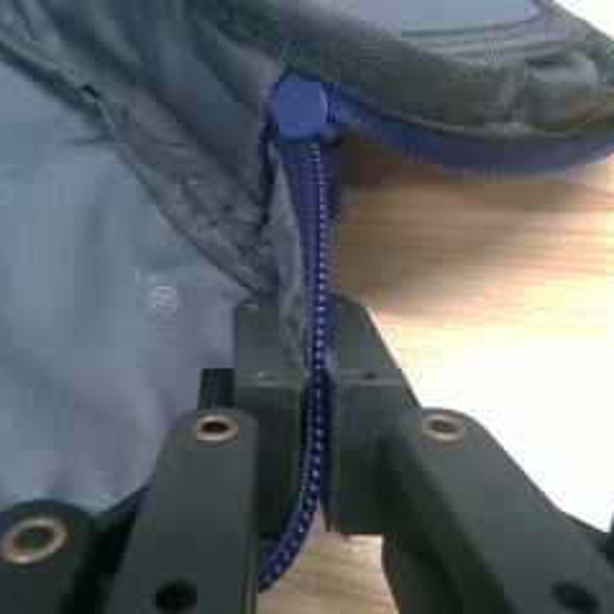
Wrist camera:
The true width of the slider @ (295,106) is 1 cm.
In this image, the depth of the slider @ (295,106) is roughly 9 cm.
